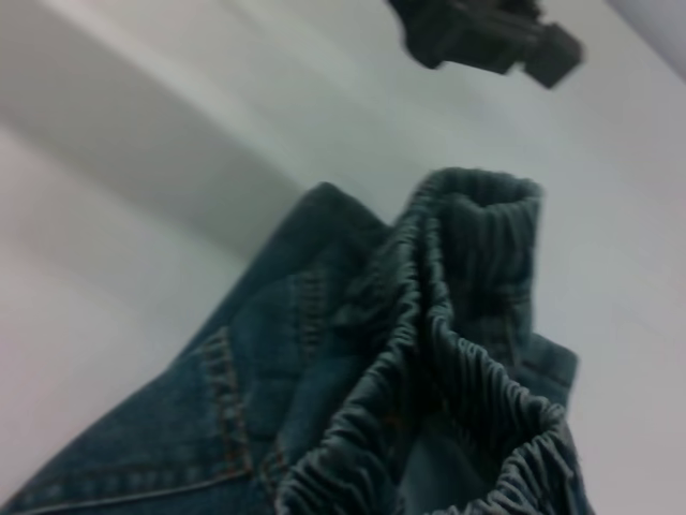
1. Estimate depth: the spot at (x=361, y=81). Measure in centimeters. Return JSON.
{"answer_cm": 38.3}
2. Do you think the spot at (x=170, y=165) or the spot at (x=116, y=443) is closer to the camera? Return JSON.
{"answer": "spot at (x=116, y=443)"}
3. Quick one: how much further out is the spot at (x=671, y=23) than the spot at (x=135, y=57) (centimeters)? Return JSON.
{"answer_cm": 31.1}
4. Depth of the spot at (x=482, y=311) from the viewer (centimeters)? Return JSON.
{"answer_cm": 27.1}
5. What's the depth of the spot at (x=292, y=306) in this frame (centimeters)? Return JSON.
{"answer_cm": 26.7}
6. Compute the norm of the vector from the spot at (x=135, y=57) to the spot at (x=482, y=311). Measure in centimeters. Return JSON.
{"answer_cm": 19.5}
